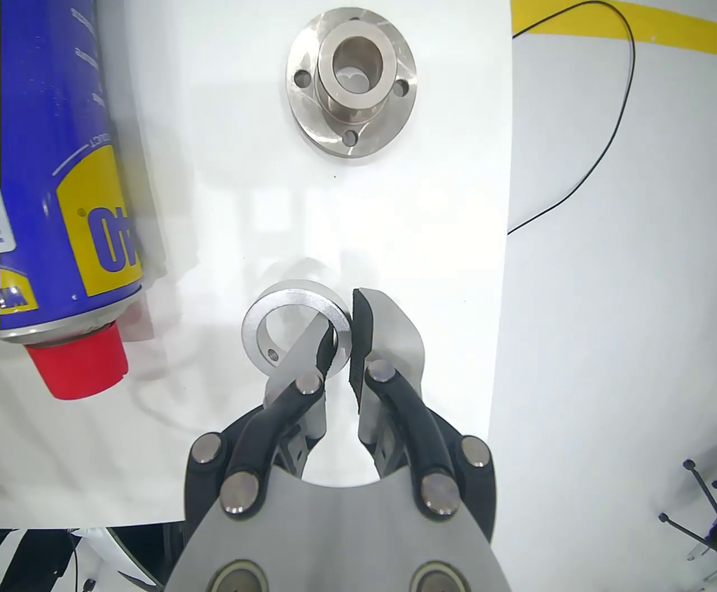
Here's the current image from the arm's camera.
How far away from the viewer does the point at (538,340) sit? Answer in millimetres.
832
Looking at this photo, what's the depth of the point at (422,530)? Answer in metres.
0.059
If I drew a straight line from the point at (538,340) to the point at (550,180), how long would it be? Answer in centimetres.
46.5
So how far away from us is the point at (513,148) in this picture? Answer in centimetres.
66.6
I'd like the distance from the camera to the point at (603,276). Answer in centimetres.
79.9
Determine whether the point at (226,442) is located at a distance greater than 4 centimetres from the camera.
yes
